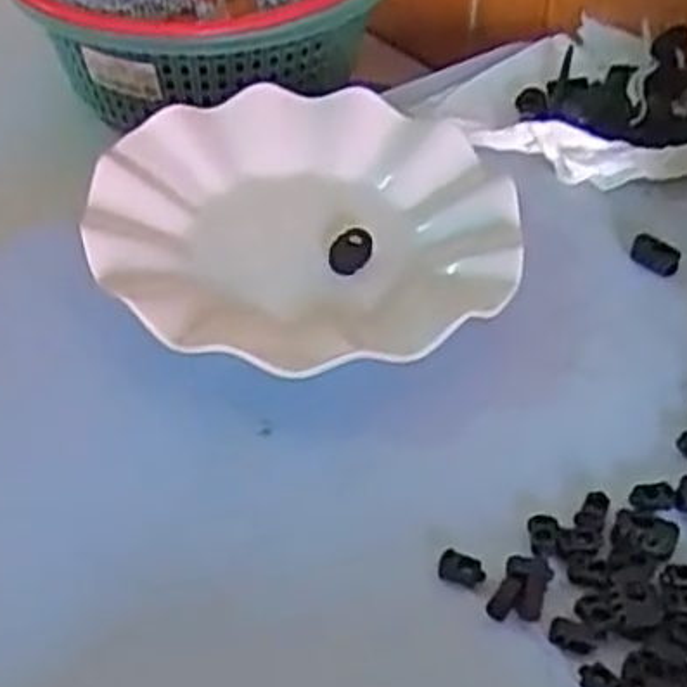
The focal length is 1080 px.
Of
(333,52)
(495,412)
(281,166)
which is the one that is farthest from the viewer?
(333,52)

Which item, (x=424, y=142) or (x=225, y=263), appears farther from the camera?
(x=424, y=142)

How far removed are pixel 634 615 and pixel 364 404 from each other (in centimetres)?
12.2

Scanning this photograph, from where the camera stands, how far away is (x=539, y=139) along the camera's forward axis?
52.0 cm

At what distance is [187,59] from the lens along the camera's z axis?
0.59 metres

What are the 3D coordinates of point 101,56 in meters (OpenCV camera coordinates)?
(-0.139, -0.164, 0.621)

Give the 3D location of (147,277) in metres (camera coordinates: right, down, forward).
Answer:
(-0.081, -0.027, 0.445)

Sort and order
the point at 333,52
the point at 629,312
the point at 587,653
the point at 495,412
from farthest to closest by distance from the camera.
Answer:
the point at 333,52 > the point at 629,312 > the point at 495,412 > the point at 587,653

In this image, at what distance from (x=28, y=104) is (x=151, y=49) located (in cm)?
15.6

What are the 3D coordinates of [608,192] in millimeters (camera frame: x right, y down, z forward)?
(126, -72, 522)

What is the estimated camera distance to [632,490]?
15.20 inches

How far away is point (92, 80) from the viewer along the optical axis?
2.135ft

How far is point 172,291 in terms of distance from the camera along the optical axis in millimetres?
442

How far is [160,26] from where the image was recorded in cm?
58.5

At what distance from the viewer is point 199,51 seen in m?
0.59

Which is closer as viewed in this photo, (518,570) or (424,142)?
(518,570)

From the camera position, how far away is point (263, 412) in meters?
0.41

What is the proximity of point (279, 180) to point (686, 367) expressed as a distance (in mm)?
198

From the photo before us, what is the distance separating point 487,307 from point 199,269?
12.2 cm

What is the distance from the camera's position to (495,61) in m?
0.59

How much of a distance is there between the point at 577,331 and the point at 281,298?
124mm

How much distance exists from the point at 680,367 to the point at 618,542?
4.45 inches

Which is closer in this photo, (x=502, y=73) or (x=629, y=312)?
(x=629, y=312)
